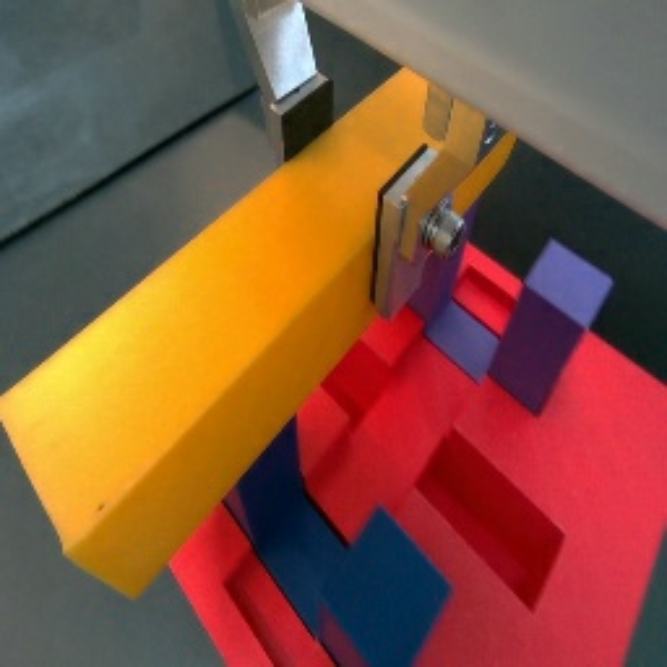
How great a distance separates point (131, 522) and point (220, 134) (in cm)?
39.7

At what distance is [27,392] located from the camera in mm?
93

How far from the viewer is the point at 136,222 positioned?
36.5 cm

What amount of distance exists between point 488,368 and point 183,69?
15.10 inches

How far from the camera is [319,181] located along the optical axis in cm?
12.8

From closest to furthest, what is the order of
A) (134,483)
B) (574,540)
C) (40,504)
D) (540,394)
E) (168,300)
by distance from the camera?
(134,483) → (168,300) → (574,540) → (540,394) → (40,504)

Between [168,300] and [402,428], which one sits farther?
[402,428]

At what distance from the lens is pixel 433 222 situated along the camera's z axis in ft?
0.346

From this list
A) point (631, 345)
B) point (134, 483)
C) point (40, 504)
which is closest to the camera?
point (134, 483)

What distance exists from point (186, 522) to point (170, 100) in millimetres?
404

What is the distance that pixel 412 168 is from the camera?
10.9 cm

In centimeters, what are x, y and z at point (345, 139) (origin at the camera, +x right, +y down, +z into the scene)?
(0.7, -5.0, 13.9)

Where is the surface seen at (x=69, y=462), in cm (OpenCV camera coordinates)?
(-5.4, 2.0, 8.4)

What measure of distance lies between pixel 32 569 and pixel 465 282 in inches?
11.48

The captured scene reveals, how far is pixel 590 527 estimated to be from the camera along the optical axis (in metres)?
0.187

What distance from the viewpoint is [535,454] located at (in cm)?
20.4

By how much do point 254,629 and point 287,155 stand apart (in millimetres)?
144

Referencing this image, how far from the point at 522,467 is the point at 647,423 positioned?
7.4 cm

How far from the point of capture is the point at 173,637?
21.2 centimetres

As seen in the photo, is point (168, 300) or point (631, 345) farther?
point (631, 345)

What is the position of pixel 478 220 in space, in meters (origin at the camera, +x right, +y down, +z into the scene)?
(0.124, -0.070, 0.332)

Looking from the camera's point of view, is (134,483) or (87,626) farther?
(87,626)

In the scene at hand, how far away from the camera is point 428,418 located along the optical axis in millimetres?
226
